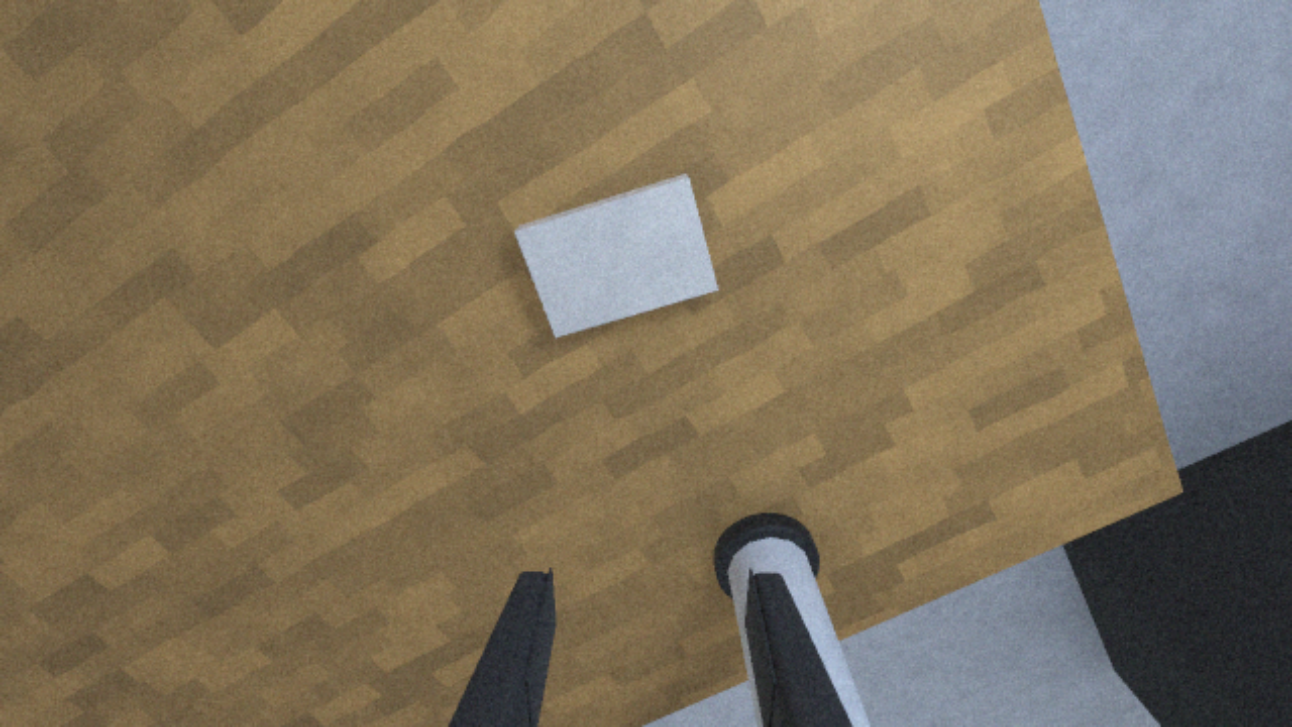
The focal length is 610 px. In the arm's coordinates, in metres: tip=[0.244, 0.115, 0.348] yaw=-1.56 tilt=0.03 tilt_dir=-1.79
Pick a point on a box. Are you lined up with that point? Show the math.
Box: pixel (618, 257)
Where the gripper would land: (638, 276)
Offset right in the picture ≈ -0.013 m
Offset up in the picture ≈ 0.013 m
Picture right, in the arm's axes = (cos(yaw), sin(yaw)) = (cos(-1.56), sin(-1.56)) = (0.011, -1.000)
Picture up, in the arm's axes = (-sin(yaw), cos(yaw)) = (1.000, 0.011)
Move = offset right · picture right + offset up · picture up = -0.013 · (0.011, -1.000) + 0.013 · (1.000, 0.011) = (0.013, 0.013) m
Goal = tip + move = (0.244, 0.115) + (0.013, 0.013) = (0.257, 0.128) m
Length of the move = √(0.013² + 0.013²) = 0.018 m
Lined up (within 0.02 m)? 0.018 < 0.02, so yes
